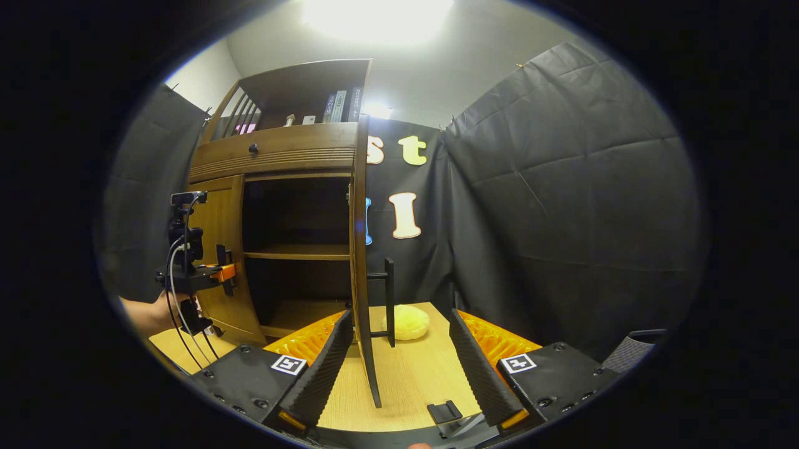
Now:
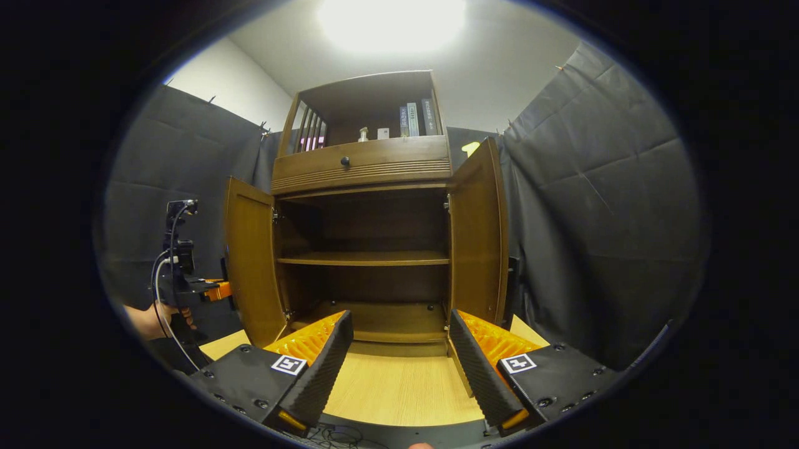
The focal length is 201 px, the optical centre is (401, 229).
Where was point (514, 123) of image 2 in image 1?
[457, 119]
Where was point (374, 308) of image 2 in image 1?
[292, 304]
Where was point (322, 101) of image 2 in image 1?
[260, 88]
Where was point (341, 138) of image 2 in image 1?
[269, 126]
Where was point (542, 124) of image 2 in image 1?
[484, 120]
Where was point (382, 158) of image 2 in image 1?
[290, 144]
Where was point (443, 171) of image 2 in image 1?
[347, 159]
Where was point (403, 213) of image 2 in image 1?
[322, 205]
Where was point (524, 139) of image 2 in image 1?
[464, 135]
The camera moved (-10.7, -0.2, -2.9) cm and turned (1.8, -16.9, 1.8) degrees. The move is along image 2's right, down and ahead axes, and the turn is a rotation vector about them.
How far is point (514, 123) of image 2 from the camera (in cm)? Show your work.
Same point in image 1: (457, 119)
Lens distortion: too large to triangulate
Depth ≈ 109.7 cm
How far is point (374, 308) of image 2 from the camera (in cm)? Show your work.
Same point in image 1: (292, 304)
Lens distortion: too large to triangulate
Depth ≈ 84.4 cm
